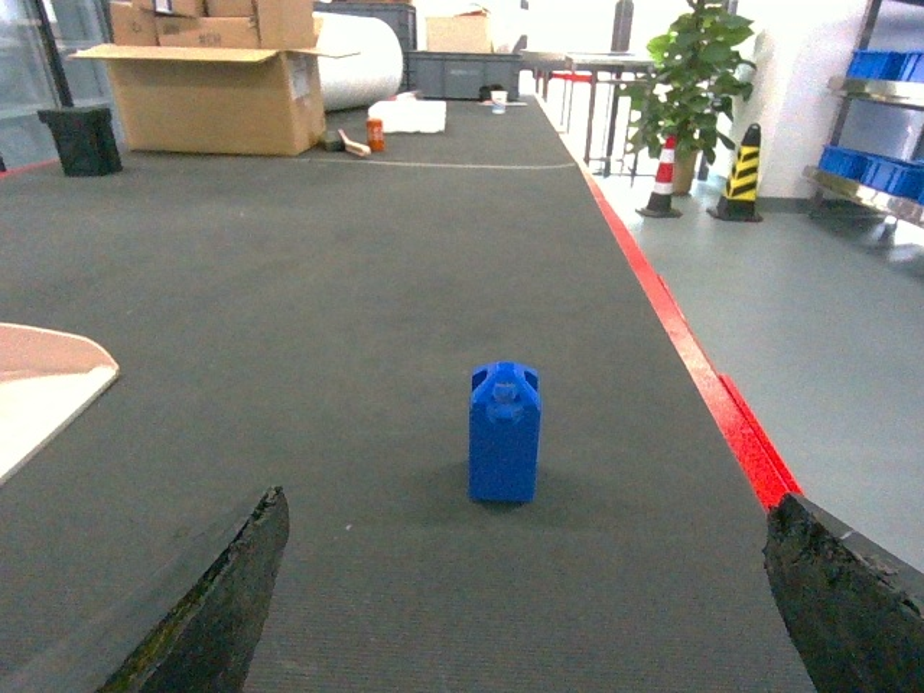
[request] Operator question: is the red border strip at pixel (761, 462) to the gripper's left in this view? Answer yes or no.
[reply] no
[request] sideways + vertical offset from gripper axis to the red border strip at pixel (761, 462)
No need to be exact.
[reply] Go 21 cm to the right and 21 cm down.
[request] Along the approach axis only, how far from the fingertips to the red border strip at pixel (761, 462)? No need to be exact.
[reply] Close to 26 cm.
